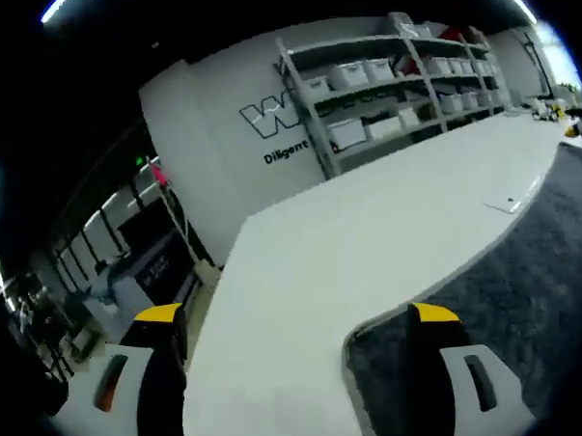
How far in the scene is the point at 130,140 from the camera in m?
1.69

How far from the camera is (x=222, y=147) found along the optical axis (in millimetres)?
1874

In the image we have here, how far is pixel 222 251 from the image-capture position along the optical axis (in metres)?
2.19

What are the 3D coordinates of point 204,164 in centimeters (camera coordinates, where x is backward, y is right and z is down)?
(-189.8, -88.2, -54.1)

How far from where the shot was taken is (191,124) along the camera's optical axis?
176.3 cm

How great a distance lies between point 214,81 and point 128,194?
1448 millimetres

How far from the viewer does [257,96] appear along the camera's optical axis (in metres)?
1.77

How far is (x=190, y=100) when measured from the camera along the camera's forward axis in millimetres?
1680

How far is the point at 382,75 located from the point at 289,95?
1.01m

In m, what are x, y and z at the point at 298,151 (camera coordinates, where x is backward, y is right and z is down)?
(-1.982, 0.076, -0.662)

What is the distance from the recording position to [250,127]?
1.85 meters

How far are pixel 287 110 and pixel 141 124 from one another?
1641mm

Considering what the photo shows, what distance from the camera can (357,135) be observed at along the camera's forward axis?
1.16 metres

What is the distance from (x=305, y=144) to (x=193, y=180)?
1.21 meters

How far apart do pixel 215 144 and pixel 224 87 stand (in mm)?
615

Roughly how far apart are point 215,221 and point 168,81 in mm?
1683

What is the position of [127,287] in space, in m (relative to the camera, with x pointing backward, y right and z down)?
(-1.169, -1.297, 0.554)

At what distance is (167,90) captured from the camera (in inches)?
62.25
